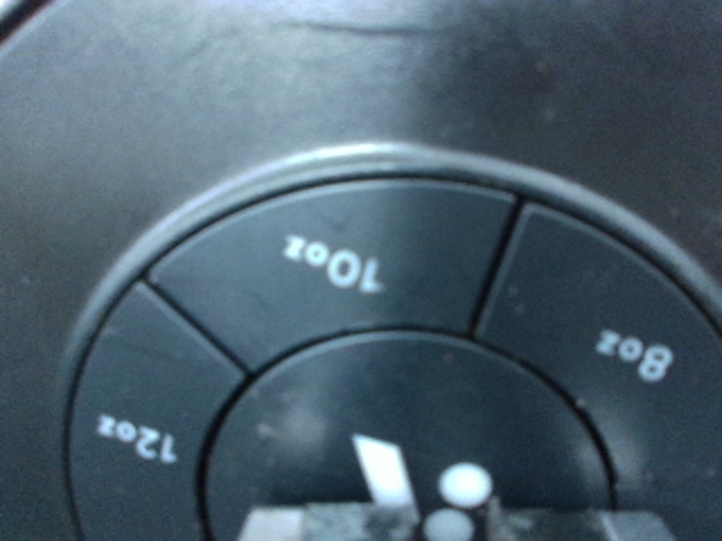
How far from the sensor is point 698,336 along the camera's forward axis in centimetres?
5.7

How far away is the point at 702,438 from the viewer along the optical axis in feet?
0.198

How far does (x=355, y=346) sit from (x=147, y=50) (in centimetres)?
2.9

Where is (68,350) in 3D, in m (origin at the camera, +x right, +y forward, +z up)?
(-0.028, 0.064, -0.007)

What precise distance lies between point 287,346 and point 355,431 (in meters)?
0.010

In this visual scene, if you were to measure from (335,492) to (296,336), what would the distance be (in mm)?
17

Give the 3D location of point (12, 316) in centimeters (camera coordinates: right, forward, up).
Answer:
(-3.3, 6.3, -0.4)

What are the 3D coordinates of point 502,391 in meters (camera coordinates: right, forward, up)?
(0.011, 0.060, -0.011)

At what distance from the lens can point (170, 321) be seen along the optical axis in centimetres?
6.1

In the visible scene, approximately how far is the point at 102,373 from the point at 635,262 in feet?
0.156

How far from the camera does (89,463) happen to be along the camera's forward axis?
0.067 meters

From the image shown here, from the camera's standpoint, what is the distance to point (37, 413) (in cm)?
6.6

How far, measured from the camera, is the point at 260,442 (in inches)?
2.54

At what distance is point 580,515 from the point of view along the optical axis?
0.063 meters

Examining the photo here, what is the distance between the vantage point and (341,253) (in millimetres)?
58

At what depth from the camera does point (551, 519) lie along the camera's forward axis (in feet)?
0.206
